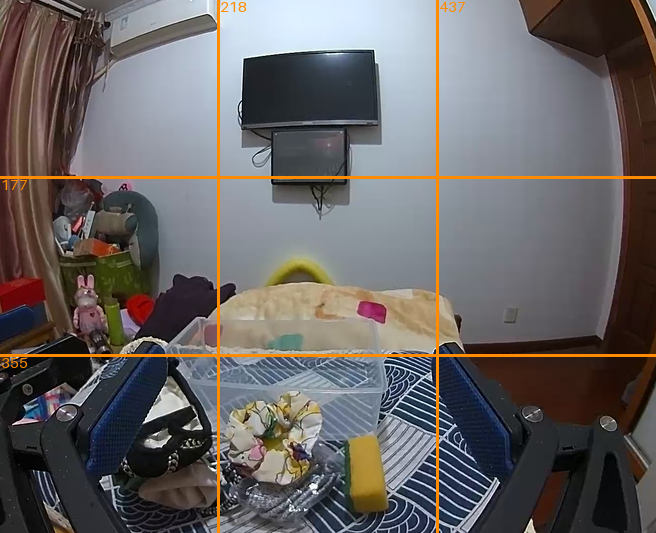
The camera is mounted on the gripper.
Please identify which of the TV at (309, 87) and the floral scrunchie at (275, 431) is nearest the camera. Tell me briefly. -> the floral scrunchie
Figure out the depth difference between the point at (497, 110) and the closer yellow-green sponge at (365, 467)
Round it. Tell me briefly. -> 124cm more distance.
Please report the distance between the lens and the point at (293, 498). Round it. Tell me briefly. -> Maybe 19cm.
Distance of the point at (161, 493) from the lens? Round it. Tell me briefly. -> That's 18cm.
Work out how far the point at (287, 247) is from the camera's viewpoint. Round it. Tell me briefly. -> 174cm or so.
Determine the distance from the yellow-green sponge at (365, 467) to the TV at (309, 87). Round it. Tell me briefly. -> Approximately 167cm.
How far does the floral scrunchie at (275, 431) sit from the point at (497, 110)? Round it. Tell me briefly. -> Roughly 188cm in a straight line.
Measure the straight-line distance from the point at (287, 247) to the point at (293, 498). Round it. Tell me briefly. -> That's roughly 158cm.
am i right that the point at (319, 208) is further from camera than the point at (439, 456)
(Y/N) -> Y
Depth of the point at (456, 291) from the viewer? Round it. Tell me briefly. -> Somewhere near 170cm.
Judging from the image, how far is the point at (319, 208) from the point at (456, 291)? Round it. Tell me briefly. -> About 90cm apart.
